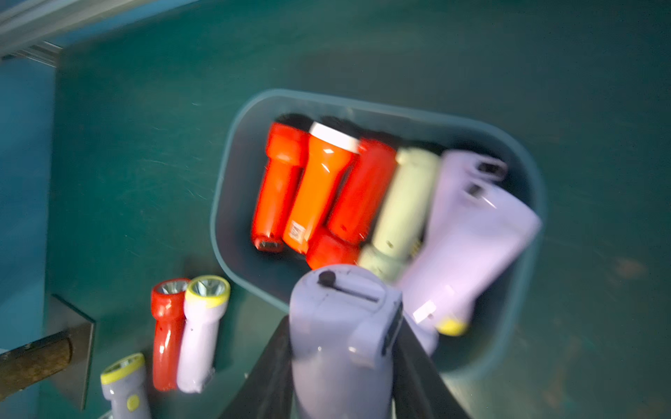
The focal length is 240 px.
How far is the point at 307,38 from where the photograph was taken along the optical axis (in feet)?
0.868

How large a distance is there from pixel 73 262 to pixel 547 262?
679mm

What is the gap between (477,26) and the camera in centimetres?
20.6

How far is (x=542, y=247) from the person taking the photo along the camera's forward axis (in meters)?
0.188

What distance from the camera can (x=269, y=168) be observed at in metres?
0.234

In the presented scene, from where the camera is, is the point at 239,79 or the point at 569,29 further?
the point at 239,79

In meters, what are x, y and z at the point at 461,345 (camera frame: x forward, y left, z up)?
(0.162, -0.088, -0.092)

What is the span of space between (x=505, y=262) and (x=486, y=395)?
143 mm

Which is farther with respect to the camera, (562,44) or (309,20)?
(309,20)

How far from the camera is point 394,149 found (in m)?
0.223

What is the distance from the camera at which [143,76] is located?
36.2 centimetres

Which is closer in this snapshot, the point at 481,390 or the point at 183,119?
the point at 481,390

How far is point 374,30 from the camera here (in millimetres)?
238

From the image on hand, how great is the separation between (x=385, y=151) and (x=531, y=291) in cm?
15.9

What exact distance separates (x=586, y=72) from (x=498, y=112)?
0.062 m

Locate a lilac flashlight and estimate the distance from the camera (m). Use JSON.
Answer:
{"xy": [341, 326], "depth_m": 0.073}

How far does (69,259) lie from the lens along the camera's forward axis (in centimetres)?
42.5

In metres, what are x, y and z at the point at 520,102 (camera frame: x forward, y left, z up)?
(0.194, -0.154, 0.077)
